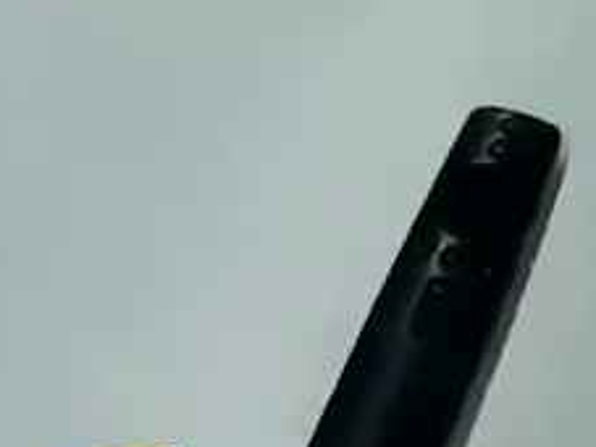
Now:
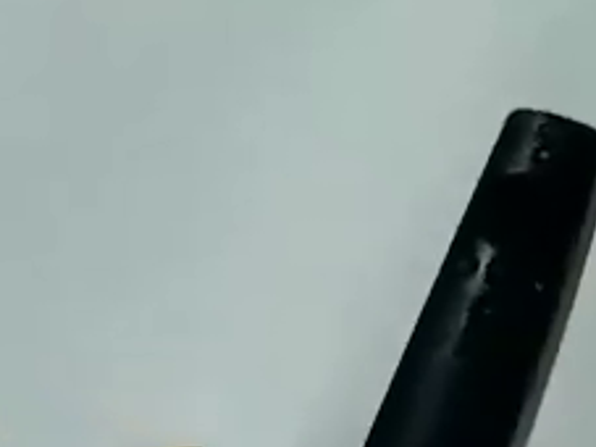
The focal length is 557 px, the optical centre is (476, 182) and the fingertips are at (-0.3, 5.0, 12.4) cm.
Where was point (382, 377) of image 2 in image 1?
[343, 353]
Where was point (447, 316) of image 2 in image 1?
[403, 298]
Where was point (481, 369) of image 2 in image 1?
[432, 346]
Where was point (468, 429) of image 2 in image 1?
[423, 405]
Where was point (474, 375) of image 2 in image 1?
[426, 352]
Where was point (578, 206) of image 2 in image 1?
[533, 195]
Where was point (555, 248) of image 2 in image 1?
[509, 234]
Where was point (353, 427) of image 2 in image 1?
[313, 399]
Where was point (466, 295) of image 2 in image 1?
[420, 278]
